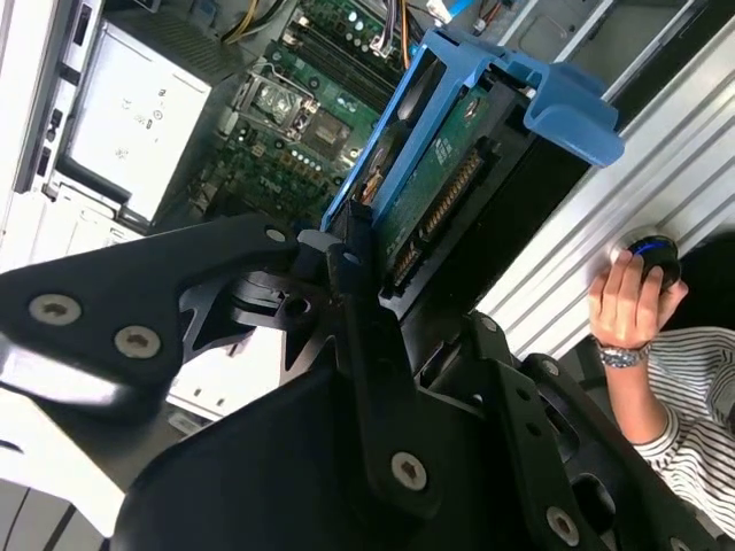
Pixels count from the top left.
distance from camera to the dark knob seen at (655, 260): 521 millimeters
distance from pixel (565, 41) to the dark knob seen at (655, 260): 265 millimeters
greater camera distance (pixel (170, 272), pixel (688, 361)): pixel (688, 361)
